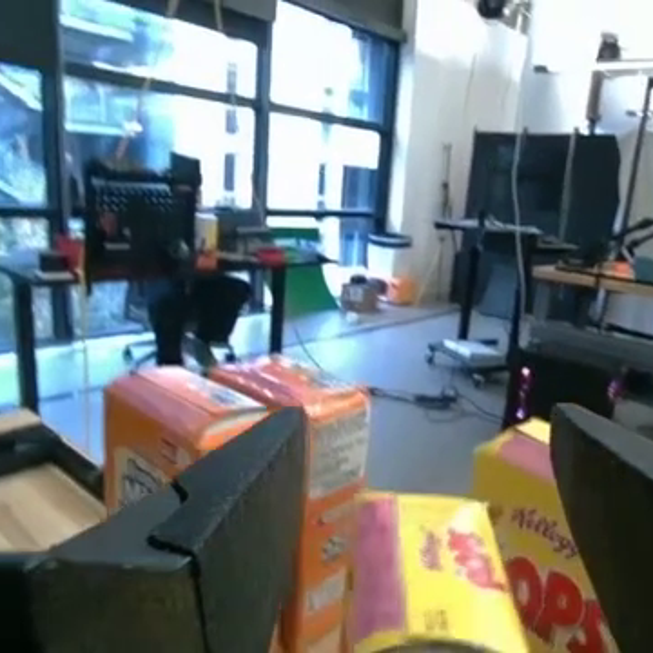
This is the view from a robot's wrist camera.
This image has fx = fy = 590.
Give the horizontal offset in the image from the fingertips to the orange box at pixel 176,416. Use millimeters. Use signs: + is right. -> -87
Is the gap between the fingertips and the yellow box at pixel 559,610 smaller than 70 millimetres? -> no
